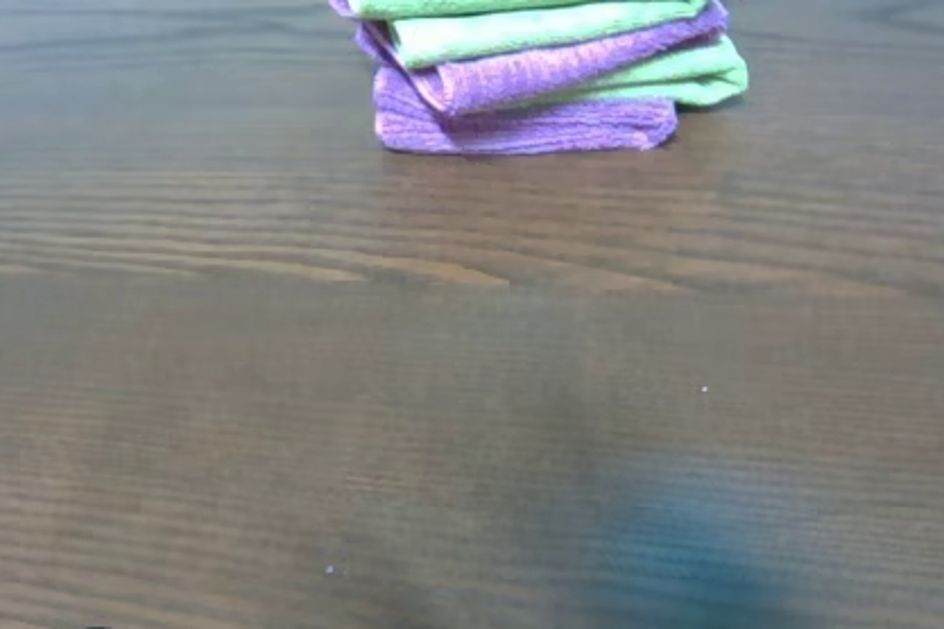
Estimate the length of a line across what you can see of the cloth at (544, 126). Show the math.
Real size ≈ 14.2 cm
Edge pixels: (376, 107), (664, 140)
Size in pixels = √((664 − 376)² + (140 − 107)²) = 290 px
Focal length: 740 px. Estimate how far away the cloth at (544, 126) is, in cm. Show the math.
Distance = focal length × real size / size in pixels = 740 × 14.2 / 290 = 36.2 cm
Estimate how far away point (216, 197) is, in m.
0.368
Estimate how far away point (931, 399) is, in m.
0.257
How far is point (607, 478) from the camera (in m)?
0.247
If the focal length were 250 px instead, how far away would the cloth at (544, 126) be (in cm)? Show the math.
Distance = focal length × real size / size in pixels = 250 × 14.2 / 290 = 12.2 cm
